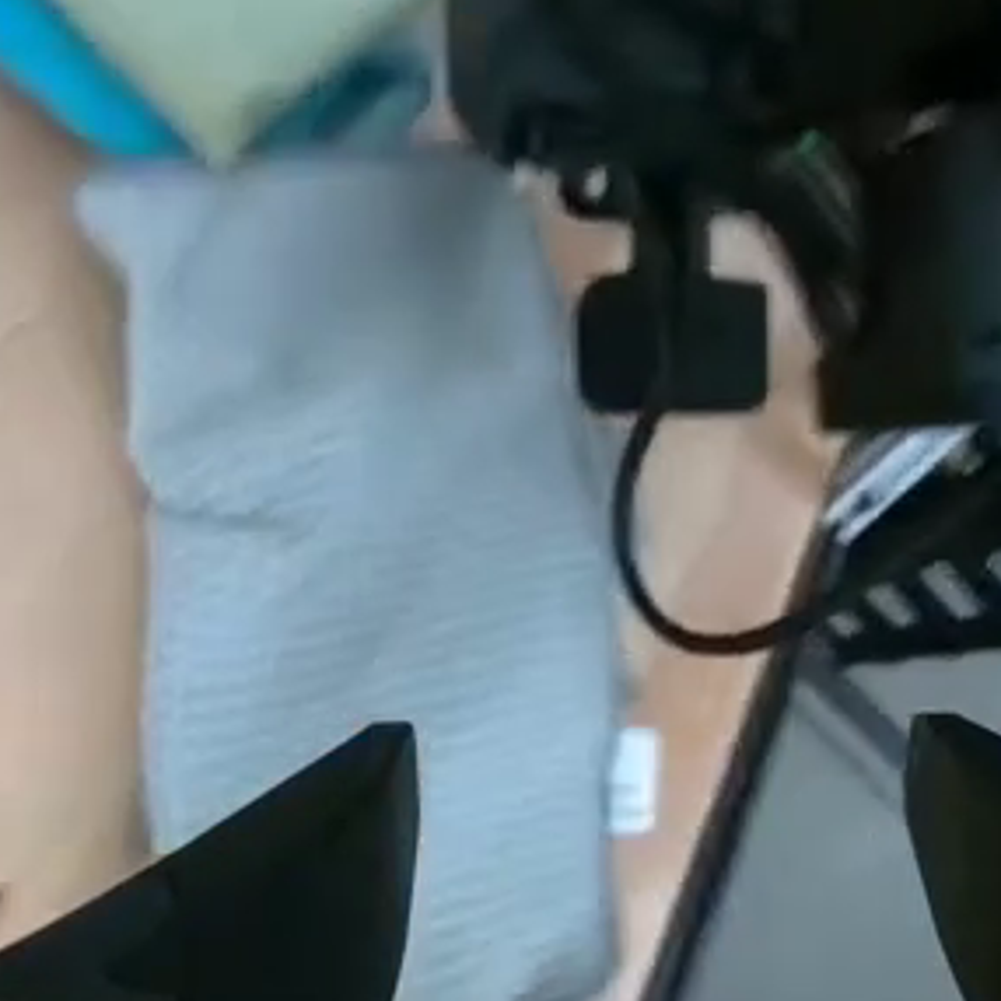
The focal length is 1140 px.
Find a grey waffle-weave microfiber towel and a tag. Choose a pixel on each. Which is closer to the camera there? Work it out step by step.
Grey waffle-weave microfiber towel: at (358, 425), depth ≈ 33.5 cm
Tag: at (631, 810), depth ≈ 38.8 cm
Comparison: 33.5 < 38.8
Answer: grey waffle-weave microfiber towel
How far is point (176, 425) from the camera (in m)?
0.302
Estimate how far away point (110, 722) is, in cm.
28.6
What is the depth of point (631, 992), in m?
0.377
